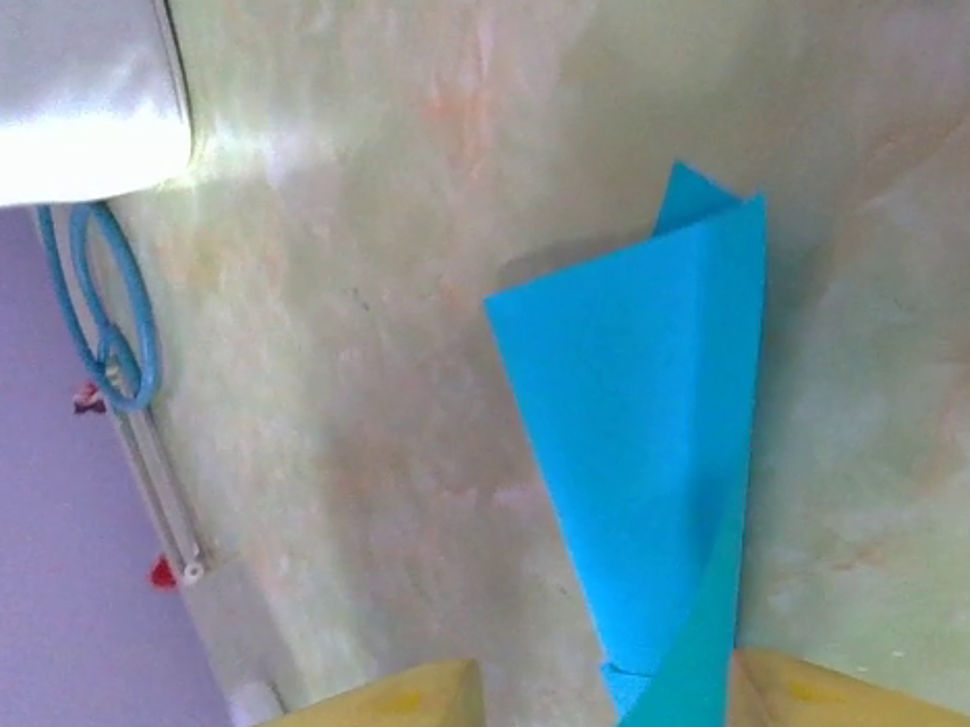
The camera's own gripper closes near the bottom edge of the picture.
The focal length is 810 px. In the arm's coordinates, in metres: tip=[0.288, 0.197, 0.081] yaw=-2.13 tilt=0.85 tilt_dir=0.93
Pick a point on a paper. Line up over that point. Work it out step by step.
Paper: pixel (629, 346)
Going straight down, the gripper lands at: (910, 490)
Gap right in the image ≈ -0.060 m
Gap up in the image ≈ 0.013 m
Image right, in the arm's axes = (cos(yaw), sin(yaw)) = (cos(-2.13), sin(-2.13)) = (-0.531, -0.848)
Image up, in the arm's axes = (-sin(yaw), cos(yaw)) = (0.848, -0.531)
Move = gap right × image right + gap up × image up = -0.060 × (-0.531, -0.848) + 0.013 × (0.848, -0.531) = (0.043, 0.044) m
Goal = tip + move = (0.288, 0.197) + (0.043, 0.044) = (0.331, 0.241) m
Distance to move = √(0.043² + 0.044²) = 0.062 m
Already lined up (within 0.02 m)? 0.062 ≥ 0.02, so no
